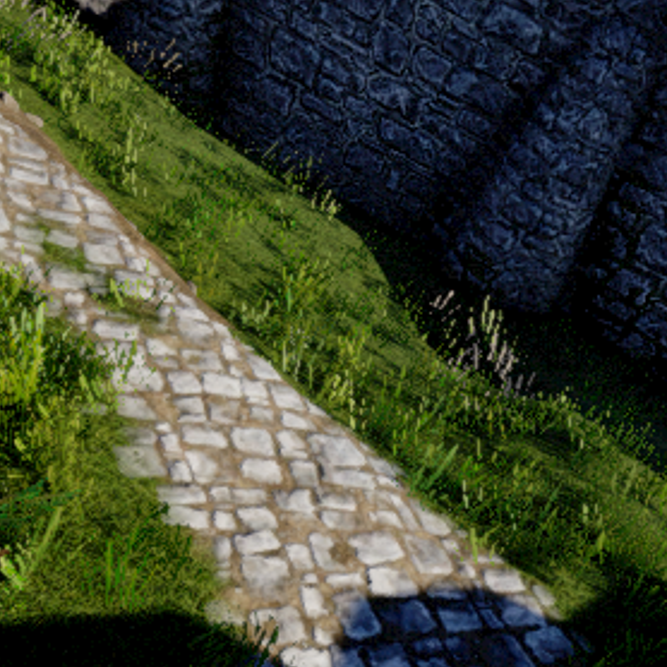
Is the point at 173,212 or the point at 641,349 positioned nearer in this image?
the point at 173,212

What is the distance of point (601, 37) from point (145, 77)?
8.82 m

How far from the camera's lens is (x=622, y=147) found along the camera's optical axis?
14.1m

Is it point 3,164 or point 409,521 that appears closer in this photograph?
point 409,521

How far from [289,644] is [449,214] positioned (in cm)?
1221

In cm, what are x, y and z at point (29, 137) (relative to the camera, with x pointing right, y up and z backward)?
(-332, 208, -911)

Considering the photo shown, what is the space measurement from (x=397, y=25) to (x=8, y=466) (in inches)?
501

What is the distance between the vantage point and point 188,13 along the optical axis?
16.2 m

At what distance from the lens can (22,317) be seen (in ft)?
20.0

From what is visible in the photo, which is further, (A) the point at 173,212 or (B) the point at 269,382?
(A) the point at 173,212

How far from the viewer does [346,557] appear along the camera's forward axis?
555cm

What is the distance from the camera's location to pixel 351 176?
1703 cm

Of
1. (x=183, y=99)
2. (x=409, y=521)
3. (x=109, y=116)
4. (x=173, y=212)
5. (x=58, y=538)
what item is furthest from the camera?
(x=183, y=99)

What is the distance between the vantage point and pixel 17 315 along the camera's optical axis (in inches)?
252

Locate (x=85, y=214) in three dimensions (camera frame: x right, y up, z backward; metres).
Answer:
(-2.49, 1.14, -8.21)

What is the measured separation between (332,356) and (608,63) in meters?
7.84

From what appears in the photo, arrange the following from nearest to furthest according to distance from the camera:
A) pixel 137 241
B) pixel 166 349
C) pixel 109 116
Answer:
pixel 166 349 → pixel 137 241 → pixel 109 116

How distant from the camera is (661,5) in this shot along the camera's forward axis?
13327 millimetres

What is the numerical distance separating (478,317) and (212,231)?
5450 millimetres

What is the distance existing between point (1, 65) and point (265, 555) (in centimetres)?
896

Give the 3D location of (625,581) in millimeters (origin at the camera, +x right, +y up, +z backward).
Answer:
(2616, -2234, -6487)

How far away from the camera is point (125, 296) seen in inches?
281

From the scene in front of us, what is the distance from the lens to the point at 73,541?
16.1ft
